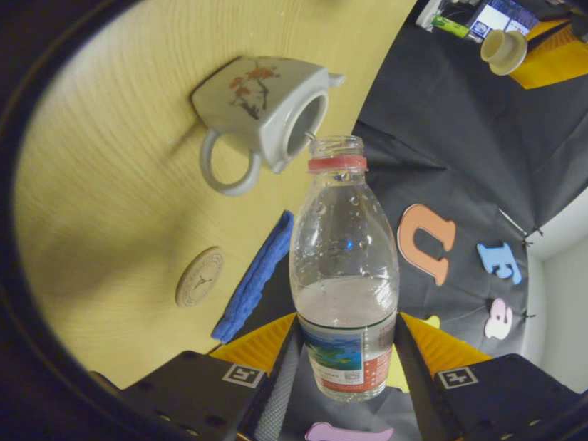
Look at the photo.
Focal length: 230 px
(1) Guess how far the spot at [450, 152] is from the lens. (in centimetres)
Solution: approx. 95.9 centimeters
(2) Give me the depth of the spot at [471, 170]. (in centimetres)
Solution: approx. 97.1 centimeters
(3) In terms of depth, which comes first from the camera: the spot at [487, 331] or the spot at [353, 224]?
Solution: the spot at [353, 224]
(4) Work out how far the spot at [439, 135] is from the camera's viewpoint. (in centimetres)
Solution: approx. 92.6 centimeters
